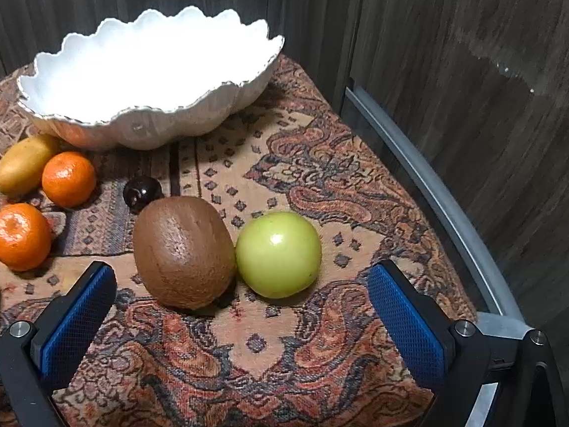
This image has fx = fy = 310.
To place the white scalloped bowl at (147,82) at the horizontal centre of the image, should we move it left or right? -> right
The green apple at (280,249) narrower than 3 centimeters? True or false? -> false
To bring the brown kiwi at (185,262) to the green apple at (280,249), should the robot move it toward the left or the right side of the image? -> right
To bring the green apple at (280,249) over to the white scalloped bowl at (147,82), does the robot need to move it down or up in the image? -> up
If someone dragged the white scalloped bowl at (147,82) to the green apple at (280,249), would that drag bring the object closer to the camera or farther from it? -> closer
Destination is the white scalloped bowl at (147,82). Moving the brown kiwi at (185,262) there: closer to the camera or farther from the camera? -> farther
